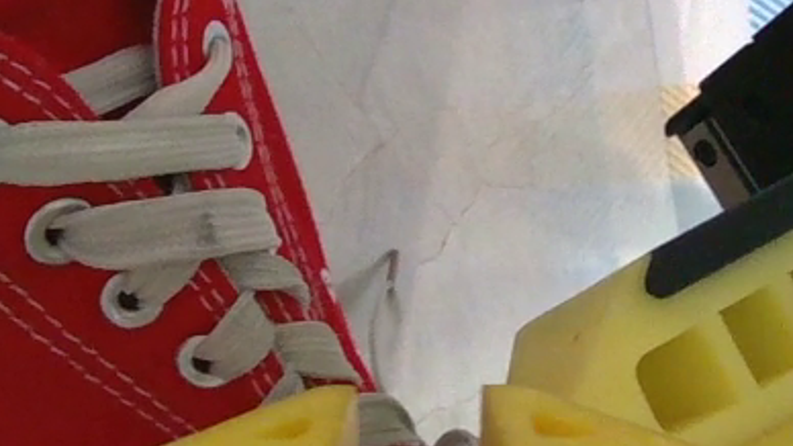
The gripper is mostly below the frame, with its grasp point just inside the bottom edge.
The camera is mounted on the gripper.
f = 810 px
<question>What's the forward offset of the sneaker @ (50,264) from the fingertips along the tool axis (inches)?</question>
<answer>0.9 inches</answer>
<question>Teleop check: in the wrist view, should I jog up or down to line up with the sneaker @ (50,264), and how far (inches)?</question>
<answer>Up by 0.3 inches</answer>
<question>Looking at the image, is the sneaker @ (50,264) situated on the gripper's left or right?
Options: left | right</question>
<answer>left</answer>
